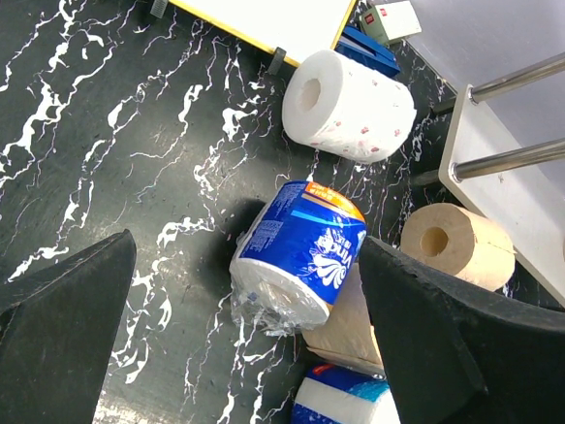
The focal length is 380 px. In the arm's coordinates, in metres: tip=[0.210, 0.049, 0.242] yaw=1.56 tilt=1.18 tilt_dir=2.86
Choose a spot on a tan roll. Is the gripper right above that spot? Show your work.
Tan roll: pixel (456, 242)
Where the gripper would land: (106, 262)
Gap right in the image ≈ 0.402 m
Gap up in the image ≈ 0.035 m
Image right, in the arm's axes = (cos(yaw), sin(yaw)) = (cos(1.56), sin(1.56)) = (0.011, 1.000)
Image up, in the arm's axes = (-sin(yaw), cos(yaw)) = (-1.000, 0.011)
Move = gap right × image right + gap up × image up = 0.402 × (0.011, 1.000) + 0.035 × (-1.000, 0.011) = (-0.031, 0.402) m
Goal = tip + move = (0.210, 0.049) + (-0.031, 0.402) = (0.179, 0.451) m
Distance to move = √((-0.031)² + 0.402²) = 0.403 m
Lined up (within 0.02 m)? 0.403 ≥ 0.02, so no
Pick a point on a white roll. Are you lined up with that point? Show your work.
White roll: pixel (343, 109)
Where the gripper would land: (106, 262)
Gap right in the image ≈ 0.200 m
Gap up in the image ≈ 0.161 m
Image right, in the arm's axes = (cos(yaw), sin(yaw)) = (cos(1.56), sin(1.56)) = (0.011, 1.000)
Image up, in the arm's axes = (-sin(yaw), cos(yaw)) = (-1.000, 0.011)
Move = gap right × image right + gap up × image up = 0.200 × (0.011, 1.000) + 0.161 × (-1.000, 0.011) = (-0.159, 0.202) m
Goal = tip + move = (0.210, 0.049) + (-0.159, 0.202) = (0.051, 0.251) m
Distance to move = √((-0.159)² + 0.202²) = 0.257 m
Lined up (within 0.02 m)? 0.257 ≥ 0.02, so no
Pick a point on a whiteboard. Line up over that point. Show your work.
Whiteboard: pixel (289, 4)
Where the gripper would land: (106, 262)
Gap right in the image ≈ 0.161 m
Gap up in the image ≈ 0.296 m
Image right, in the arm's axes = (cos(yaw), sin(yaw)) = (cos(1.56), sin(1.56)) = (0.011, 1.000)
Image up, in the arm's axes = (-sin(yaw), cos(yaw)) = (-1.000, 0.011)
Move = gap right × image right + gap up × image up = 0.161 × (0.011, 1.000) + 0.296 × (-1.000, 0.011) = (-0.294, 0.164) m
Goal = tip + move = (0.210, 0.049) + (-0.294, 0.164) = (-0.084, 0.213) m
Distance to move = √((-0.294)² + 0.164²) = 0.337 m
Lined up already (within 0.02 m)? 0.337 ≥ 0.02, so no
